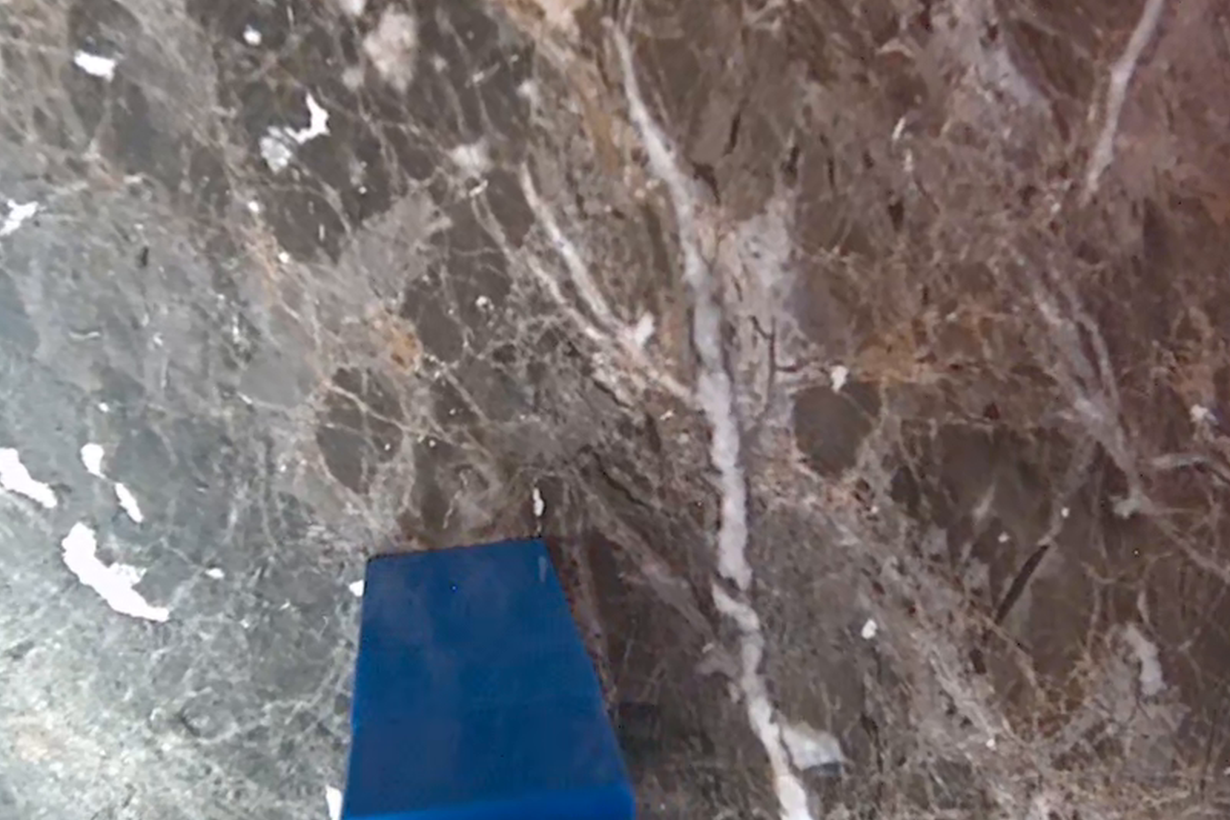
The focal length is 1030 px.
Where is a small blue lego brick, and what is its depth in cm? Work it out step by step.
Position in the image: (486, 770)
Endpoints: (352, 723), (604, 709)
Apparent span = √((604 − 352)² + (723 − 709)²) = 252 px
True span ≈ 3.2 cm
Distance from the camera = focal length × true span / apparent span = 1030 × 3.2 / 252 = 13.1 cm
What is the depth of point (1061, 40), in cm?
17.4
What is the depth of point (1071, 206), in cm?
18.1
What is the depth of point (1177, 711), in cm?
20.7
